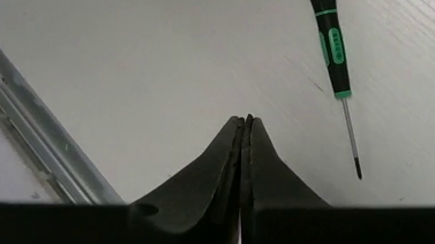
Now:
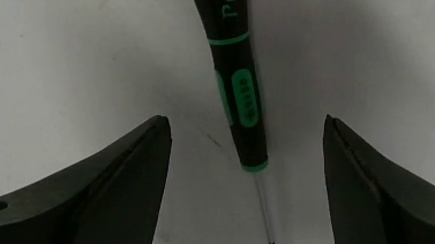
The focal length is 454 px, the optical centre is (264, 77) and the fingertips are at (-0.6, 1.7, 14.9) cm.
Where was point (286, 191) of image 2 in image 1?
[364, 117]
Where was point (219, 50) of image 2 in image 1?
[321, 18]
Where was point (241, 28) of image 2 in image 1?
[333, 5]
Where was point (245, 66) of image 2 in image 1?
[335, 26]
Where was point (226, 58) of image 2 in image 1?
[325, 22]
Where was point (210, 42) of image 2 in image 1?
[316, 15]
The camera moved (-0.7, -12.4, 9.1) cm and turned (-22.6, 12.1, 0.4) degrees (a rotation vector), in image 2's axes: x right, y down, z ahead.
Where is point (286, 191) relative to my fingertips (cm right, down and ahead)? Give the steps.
In image 1: (364, 117)
Lens distortion: small
With the camera's turn undone = (364, 117) rotated by (22.6, -12.1, -0.4) degrees = (267, -67)
Disparity in y = -67 - 191 = -258 px
Pixels from centre = -67 - 77 = -144 px
Depth = (focal length * move down - pixels from centre * move ahead) / disparity = (454 * (-12.4) - (-144) * 9.1) / (-258) = (-5629.6 - (-1310.4)) / (-258) = -4319.2 / (-258) = 16.7 cm
Right of the camera = (x - centre x) * depth / focal length = (286 - 264) * 16.7 / 454 = 0.8 cm
Down from the camera = (y - centre y) * depth / focal length = (191 - 77) * 16.7 / 454 = 4.2 cm
From the fingertips = (right, down, depth) - fingertips = (0.8, 4.2, 16.7) - (-0.6, 1.7, 14.9) = (1.4, 2.5, 1.8) cm
Would the fingertips close on that exact spot? no
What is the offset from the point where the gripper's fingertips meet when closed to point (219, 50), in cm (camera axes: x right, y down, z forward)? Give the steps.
In image 1: (321, 18)
Lens distortion: small
With the camera's turn undone = (321, 18) rotated by (22.6, -12.1, -0.4) degrees = (223, -185)
Disparity in y = -185 - 50 = -235 px
Pixels from centre = -185 - 77 = -262 px
Depth = (focal length * move down - pixels from centre * move ahead) / disparity = (454 * (-12.4) - (-262) * 9.1) / (-235) = (-5629.6 - (-2384.2)) / (-235) = -3245.4 / (-235) = 13.8 cm
Right of the camera = (x - centre x) * depth / focal length = (219 - 264) * 13.8 / 454 = -1.4 cm
Down from the camera = (y - centre y) * depth / focal length = (50 - 77) * 13.8 / 454 = -0.8 cm
From the fingertips = (right, down, depth) - fingertips = (-1.4, -0.8, 13.8) - (-0.6, 1.7, 14.9) = (-0.8, -2.5, -1.1) cm
Would the fingertips close on that exact spot? no
